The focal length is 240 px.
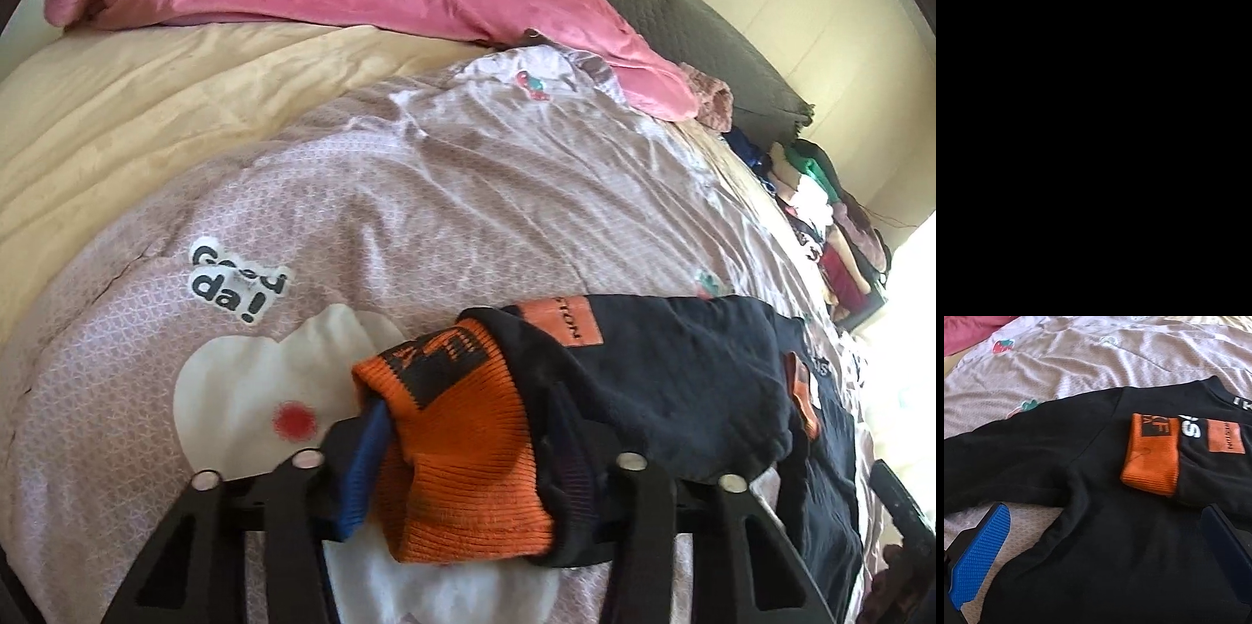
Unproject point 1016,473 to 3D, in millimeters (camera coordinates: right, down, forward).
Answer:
(-75, 4, 211)

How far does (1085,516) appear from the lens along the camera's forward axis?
0.192 meters

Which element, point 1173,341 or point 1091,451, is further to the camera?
point 1173,341

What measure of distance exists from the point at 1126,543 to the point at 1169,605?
6.0 centimetres

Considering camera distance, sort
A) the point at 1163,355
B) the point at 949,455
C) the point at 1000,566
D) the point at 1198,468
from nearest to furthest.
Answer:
the point at 1000,566 < the point at 1198,468 < the point at 949,455 < the point at 1163,355

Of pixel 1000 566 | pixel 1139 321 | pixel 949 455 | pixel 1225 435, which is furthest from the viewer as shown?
pixel 1139 321

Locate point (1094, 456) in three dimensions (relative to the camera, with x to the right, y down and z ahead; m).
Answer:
(-0.003, -0.013, 0.228)

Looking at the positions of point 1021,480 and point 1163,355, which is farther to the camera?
point 1163,355

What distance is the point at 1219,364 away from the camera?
12.59 inches

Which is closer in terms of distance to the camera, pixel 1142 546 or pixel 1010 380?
pixel 1142 546

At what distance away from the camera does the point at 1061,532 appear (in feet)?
0.575

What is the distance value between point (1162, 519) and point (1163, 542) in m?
0.020

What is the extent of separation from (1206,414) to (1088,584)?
22.0 cm

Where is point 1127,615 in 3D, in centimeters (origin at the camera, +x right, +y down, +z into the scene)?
(1.8, 9.8, 13.7)

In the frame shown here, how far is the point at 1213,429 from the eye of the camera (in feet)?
0.770

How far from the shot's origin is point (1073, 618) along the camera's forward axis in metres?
0.138

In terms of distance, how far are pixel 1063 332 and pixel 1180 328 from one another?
249 millimetres

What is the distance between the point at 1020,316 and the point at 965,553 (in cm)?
66.0

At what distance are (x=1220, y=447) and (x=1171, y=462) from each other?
2.56 inches

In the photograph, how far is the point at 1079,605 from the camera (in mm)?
143

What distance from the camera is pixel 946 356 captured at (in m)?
0.542

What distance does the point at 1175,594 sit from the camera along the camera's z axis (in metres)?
0.141

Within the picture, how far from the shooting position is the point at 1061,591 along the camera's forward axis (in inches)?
5.88
